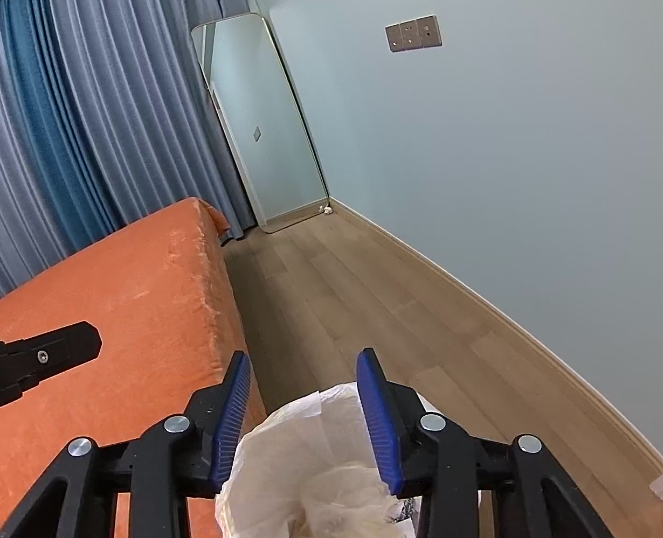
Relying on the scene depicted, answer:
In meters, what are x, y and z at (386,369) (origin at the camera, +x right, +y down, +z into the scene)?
(0.176, 0.316, 1.019)

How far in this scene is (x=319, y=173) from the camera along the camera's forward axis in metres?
2.17

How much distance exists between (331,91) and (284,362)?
1.25 m

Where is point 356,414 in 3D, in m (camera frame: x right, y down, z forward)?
(0.032, 0.175, 0.377)

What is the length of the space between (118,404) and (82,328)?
458mm

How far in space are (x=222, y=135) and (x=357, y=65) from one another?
104.1 centimetres

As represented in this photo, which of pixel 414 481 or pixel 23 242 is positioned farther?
pixel 23 242

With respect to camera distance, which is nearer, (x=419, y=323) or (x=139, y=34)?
(x=419, y=323)

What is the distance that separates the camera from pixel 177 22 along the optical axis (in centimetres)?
143.7

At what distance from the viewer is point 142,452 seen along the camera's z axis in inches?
2.36

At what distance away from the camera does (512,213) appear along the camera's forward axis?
0.81 meters

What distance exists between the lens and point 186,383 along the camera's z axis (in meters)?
0.47

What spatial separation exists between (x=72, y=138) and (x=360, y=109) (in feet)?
5.38

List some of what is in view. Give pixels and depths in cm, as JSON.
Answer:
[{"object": "light plastic bag", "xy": [345, 508], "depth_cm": 40.3}, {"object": "curtains", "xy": [58, 132], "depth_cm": 136.6}]

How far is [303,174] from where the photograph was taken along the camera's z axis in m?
2.14

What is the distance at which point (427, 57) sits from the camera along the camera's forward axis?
815mm

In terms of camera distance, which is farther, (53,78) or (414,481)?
(53,78)

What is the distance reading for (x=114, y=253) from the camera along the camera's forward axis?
1.11m
